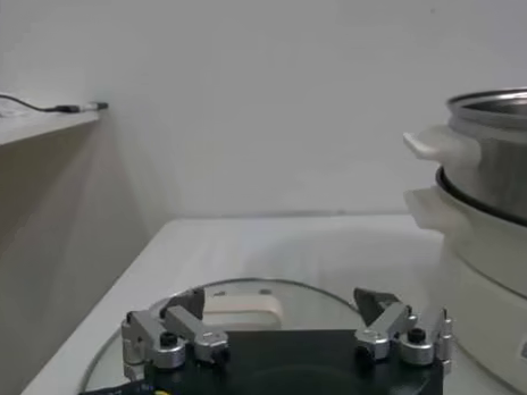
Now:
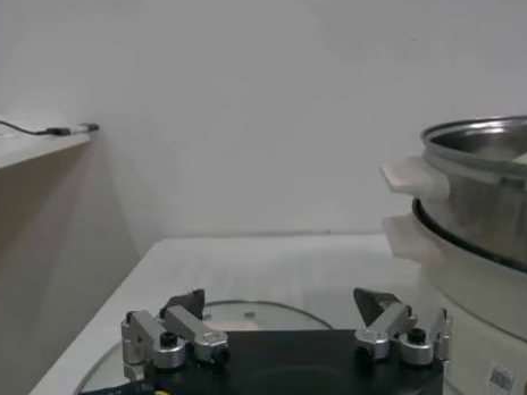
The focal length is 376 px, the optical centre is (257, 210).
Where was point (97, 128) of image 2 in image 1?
[106, 107]
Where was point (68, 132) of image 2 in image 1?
[77, 109]
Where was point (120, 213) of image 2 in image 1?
[130, 194]
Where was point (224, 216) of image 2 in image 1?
[235, 196]
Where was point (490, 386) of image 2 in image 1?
[521, 361]
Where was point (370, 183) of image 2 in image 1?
[386, 162]
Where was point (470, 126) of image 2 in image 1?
[499, 97]
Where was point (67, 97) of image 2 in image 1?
[76, 74]
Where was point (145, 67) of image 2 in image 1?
[156, 43]
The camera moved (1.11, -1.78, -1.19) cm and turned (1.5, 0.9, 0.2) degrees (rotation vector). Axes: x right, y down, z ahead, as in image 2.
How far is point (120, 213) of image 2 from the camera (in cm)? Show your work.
Match in image 1: (130, 194)
Lens distortion: small
Without the rotation = (130, 194) rotated by (-1.5, -0.9, -0.2) degrees = (123, 204)
Shift in y = 204 − 213 = -9 px, too small to triangulate
Estimated depth ≈ 73.3 cm
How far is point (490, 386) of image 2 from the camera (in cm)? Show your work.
Match in image 1: (521, 361)
Lens distortion: small
Without the rotation = (521, 361) rotated by (-1.5, -0.9, -0.2) degrees = (516, 370)
Shift in x = 516 − 490 = 26 px
Pixels from centre = 516 − 257 = 259 px
Depth = (focal length × move right − pixels from centre × move ahead) / shift = (376 × 1.11 − 259 × (-1.19)) / 26 = (417.36 − (-308.21)) / 26 = 725.57 / 26 = 27.9 cm
